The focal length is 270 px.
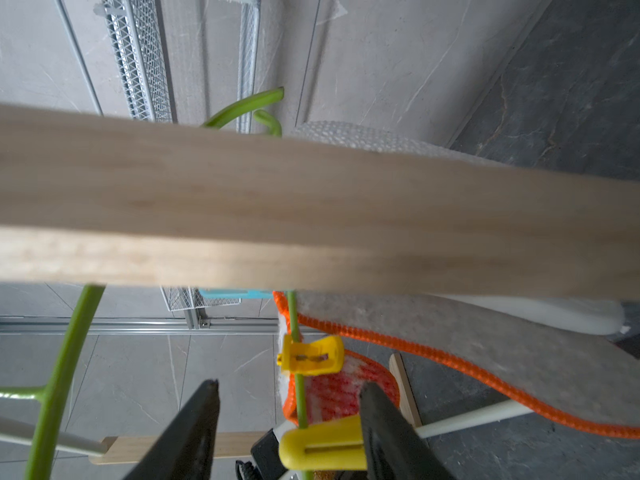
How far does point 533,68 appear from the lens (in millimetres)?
305

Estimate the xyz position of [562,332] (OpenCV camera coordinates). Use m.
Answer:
(0.150, 0.054, 0.186)

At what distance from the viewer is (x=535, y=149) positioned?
299 mm

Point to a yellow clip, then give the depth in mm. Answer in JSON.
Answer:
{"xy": [322, 451], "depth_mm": 106}

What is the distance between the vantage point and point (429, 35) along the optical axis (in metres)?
0.319

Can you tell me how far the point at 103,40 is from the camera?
26.2 centimetres

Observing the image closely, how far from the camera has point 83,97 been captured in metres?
0.298

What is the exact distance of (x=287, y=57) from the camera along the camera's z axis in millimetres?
309

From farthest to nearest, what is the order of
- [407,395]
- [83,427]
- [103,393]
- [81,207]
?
[103,393] > [83,427] > [407,395] > [81,207]

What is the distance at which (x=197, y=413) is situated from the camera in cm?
7.3

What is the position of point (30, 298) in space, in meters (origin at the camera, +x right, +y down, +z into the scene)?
(-0.718, 0.136, 0.590)

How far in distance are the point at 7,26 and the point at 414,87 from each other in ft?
1.481

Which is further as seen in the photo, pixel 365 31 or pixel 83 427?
pixel 83 427

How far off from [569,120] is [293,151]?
33.3 cm

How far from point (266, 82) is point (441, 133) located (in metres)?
0.250

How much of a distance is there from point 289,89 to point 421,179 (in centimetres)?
33.2

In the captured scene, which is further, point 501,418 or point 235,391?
point 235,391

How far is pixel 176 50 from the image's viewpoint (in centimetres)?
28.6
